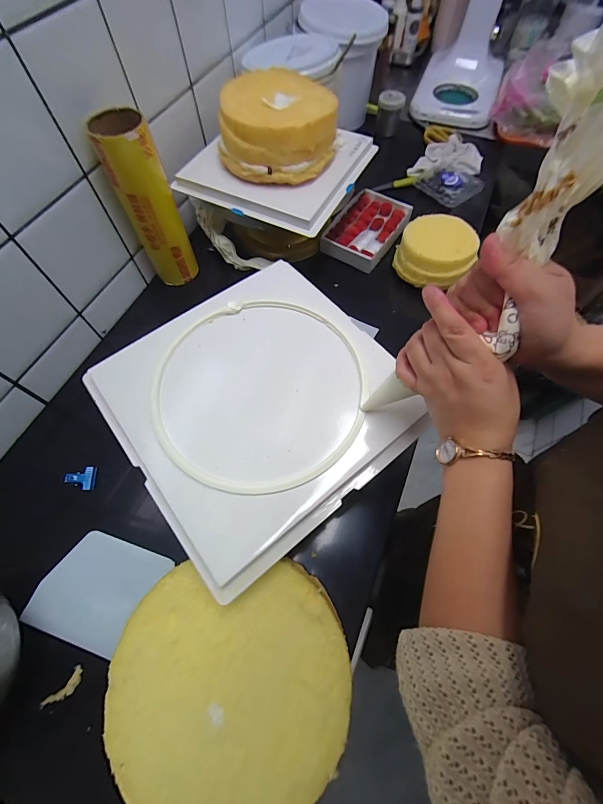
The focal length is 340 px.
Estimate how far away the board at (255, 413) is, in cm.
41.3
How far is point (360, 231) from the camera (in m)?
0.705
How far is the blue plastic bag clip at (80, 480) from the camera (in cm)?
50.5
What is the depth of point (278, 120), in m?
0.529
